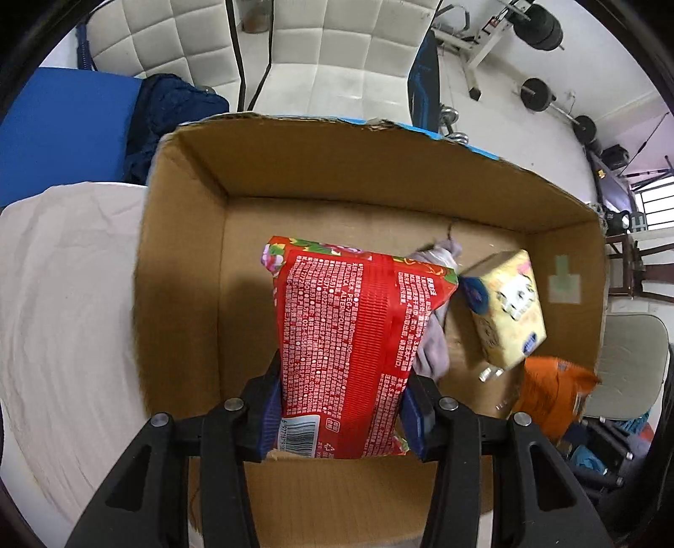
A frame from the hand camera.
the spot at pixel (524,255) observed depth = 177mm
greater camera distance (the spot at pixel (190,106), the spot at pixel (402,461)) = the spot at pixel (190,106)
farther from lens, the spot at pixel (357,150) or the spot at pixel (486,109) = the spot at pixel (486,109)
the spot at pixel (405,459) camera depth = 200mm
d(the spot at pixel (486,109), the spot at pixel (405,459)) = 1688mm
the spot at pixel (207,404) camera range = 157mm
